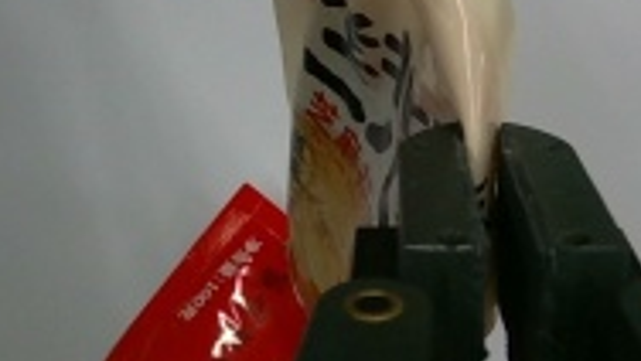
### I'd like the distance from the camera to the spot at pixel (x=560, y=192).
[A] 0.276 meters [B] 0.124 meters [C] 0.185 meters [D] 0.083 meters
D

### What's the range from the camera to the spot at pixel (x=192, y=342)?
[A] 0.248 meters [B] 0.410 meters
A

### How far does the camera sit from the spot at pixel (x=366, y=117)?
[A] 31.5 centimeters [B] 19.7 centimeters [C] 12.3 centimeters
C

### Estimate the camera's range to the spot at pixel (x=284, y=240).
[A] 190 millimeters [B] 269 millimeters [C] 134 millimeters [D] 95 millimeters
B

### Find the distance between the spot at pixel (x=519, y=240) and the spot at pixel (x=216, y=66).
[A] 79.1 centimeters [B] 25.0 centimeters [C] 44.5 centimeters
B

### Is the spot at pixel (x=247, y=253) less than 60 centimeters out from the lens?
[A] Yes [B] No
A

